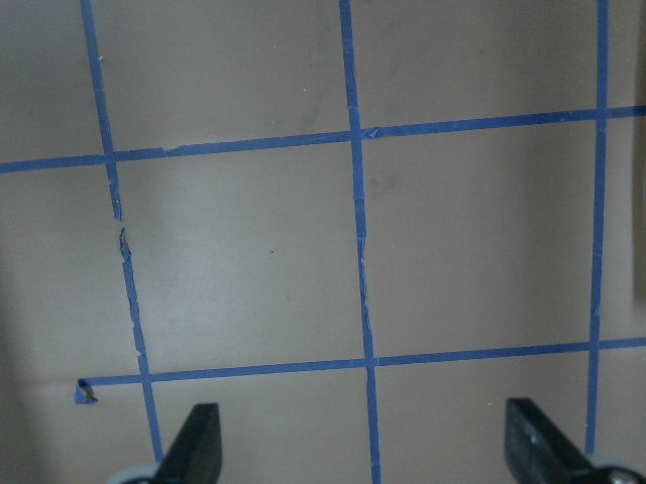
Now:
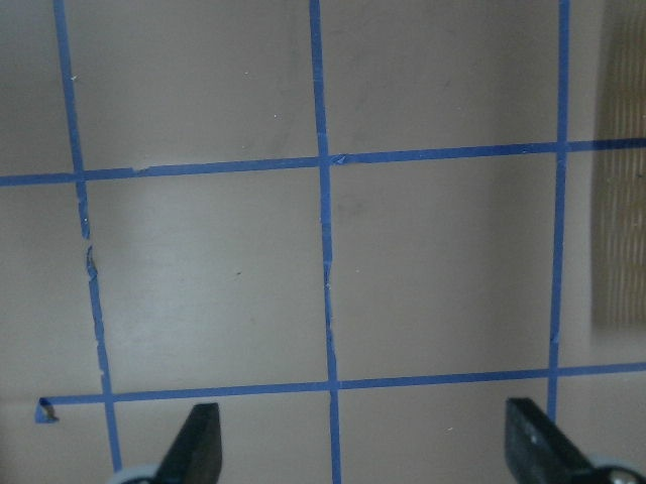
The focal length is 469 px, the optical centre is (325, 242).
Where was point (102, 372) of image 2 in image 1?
[139, 353]
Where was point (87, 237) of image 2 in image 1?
[119, 219]
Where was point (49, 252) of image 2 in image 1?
[83, 235]
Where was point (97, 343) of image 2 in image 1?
[133, 324]
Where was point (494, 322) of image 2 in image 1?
[532, 295]
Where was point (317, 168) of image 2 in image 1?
[349, 143]
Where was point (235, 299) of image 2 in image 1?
[269, 278]
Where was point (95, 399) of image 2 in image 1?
[133, 380]
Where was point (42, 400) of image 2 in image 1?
[81, 382]
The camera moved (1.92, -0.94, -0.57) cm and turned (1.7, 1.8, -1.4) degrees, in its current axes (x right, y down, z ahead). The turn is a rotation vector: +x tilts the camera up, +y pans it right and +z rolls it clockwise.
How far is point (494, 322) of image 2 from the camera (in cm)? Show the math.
Same point in image 1: (532, 295)
Lens distortion: small
Corrected for the turn = (532, 295) rotated by (-1.7, -1.8, 1.4) degrees = (514, 313)
Disparity in x = 514 - 494 = 20 px
Pixels from centre = 514 - 325 = 189 px
Depth = (focal length * move right - pixels from centre * move ahead) / disparity = (469 * 1.92 - 189 * (-0.57)) / 20 = (900.48 - (-107.73)) / 20 = 1008.21 / 20 = 50.4 cm
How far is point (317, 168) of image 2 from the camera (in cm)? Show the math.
Same point in image 1: (349, 143)
Lens distortion: small
Corrected for the turn = (349, 143) rotated by (-1.7, -1.8, 1.4) degrees = (336, 158)
Disparity in x = 336 - 317 = 19 px
Pixels from centre = 336 - 325 = 11 px
Depth = (focal length * move right - pixels from centre * move ahead) / disparity = (469 * 1.92 - 11 * (-0.57)) / 19 = (900.48 - (-6.27)) / 19 = 906.75 / 19 = 47.7 cm
